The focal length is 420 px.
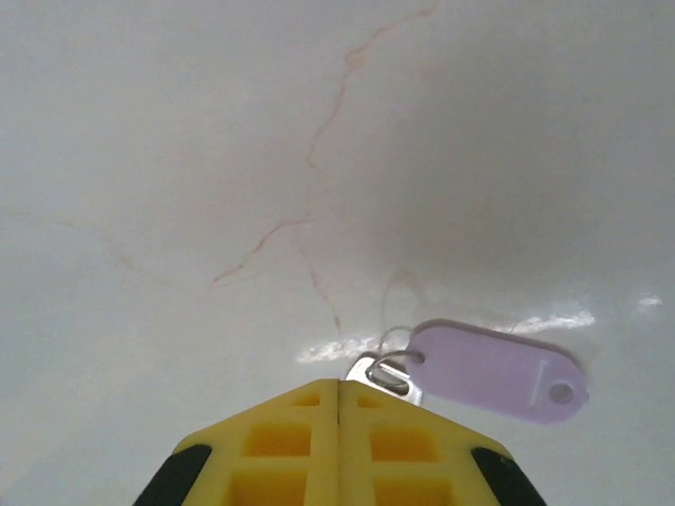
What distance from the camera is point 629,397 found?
0.369 feet

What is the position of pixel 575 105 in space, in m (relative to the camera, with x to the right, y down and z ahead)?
(0.055, -0.034, 0.094)

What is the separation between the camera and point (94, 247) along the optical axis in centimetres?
15.4

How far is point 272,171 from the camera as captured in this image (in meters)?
0.123

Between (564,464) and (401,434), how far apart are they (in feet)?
0.281

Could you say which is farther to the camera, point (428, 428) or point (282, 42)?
point (282, 42)

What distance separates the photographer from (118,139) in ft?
0.444

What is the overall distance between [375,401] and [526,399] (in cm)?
6.4

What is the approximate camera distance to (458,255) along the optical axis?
114mm

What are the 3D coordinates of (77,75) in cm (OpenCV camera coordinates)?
(-8.3, -5.7, 13.2)

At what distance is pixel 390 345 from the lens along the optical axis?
0.130 metres

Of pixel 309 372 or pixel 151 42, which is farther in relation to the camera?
pixel 309 372

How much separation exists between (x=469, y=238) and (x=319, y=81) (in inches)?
2.30

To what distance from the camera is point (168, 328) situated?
156mm

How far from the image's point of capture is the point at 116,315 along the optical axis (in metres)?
0.163

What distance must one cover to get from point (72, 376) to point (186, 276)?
0.294 ft

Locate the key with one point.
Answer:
(480, 371)

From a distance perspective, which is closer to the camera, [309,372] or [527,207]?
[527,207]
